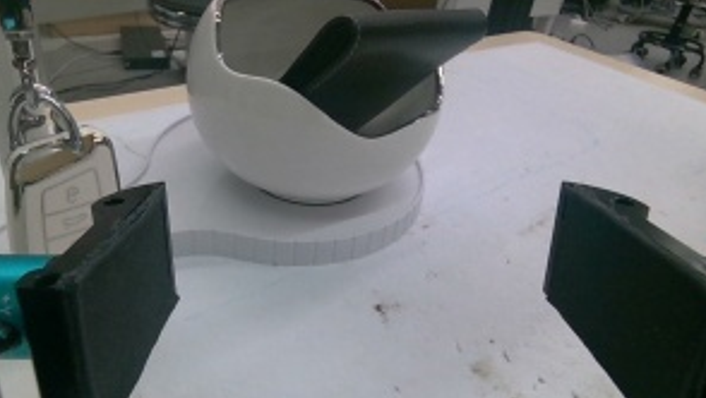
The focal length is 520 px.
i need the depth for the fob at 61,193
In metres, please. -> 0.180 m.
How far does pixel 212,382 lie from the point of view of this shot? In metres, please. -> 0.198 m.
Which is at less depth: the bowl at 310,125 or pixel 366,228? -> The bowl at 310,125.
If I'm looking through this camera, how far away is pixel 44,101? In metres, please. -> 0.181 m.
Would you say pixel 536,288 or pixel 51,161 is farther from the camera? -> Pixel 536,288.
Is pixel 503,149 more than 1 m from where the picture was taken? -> No.
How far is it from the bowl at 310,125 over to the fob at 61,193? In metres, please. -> 0.103 m.
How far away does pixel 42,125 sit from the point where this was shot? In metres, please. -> 0.181 m.
